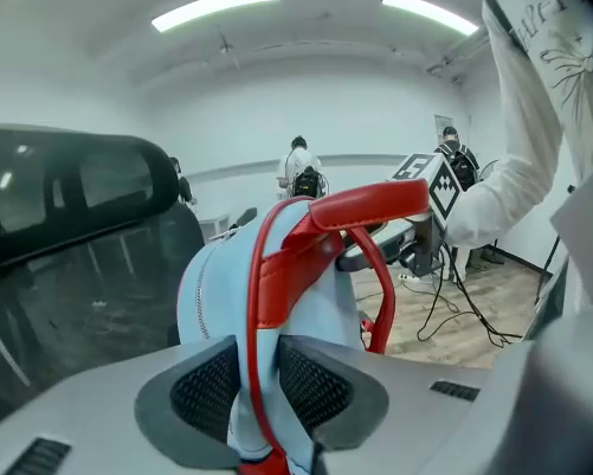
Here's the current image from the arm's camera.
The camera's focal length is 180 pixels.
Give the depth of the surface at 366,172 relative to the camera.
~2.79 m
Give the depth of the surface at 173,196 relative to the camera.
~0.30 m
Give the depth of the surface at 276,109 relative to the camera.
~2.38 m
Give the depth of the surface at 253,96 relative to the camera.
~2.28 m
